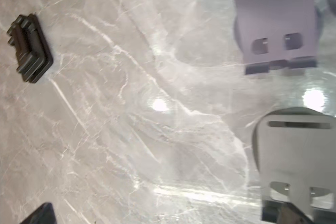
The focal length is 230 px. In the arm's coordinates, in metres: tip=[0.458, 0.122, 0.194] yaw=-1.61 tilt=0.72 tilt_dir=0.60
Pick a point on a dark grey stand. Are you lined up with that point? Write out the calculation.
Dark grey stand: at (302, 154)
Going straight down, the gripper lands at: (241, 148)
Gap right in the image ≈ 0.056 m
Gap up in the image ≈ 0.009 m, after correcting for the viewing angle (in raw pixels, the point is below the landing spot)
Image right, in the arm's axes = (cos(yaw), sin(yaw)) = (cos(-1.61), sin(-1.61)) = (-0.039, -0.999)
Image up, in the arm's axes = (-sin(yaw), cos(yaw)) = (0.999, -0.039)
Move = gap right · image right + gap up · image up = 0.056 · (-0.039, -0.999) + 0.009 · (0.999, -0.039) = (0.007, -0.056) m
New position = tip + move = (0.458, 0.122) + (0.007, -0.056) = (0.465, 0.066) m
Distance to move = √(0.007² + (-0.056)²) = 0.056 m
Lined up (within 0.02 m)? 0.056 ≥ 0.02, so no
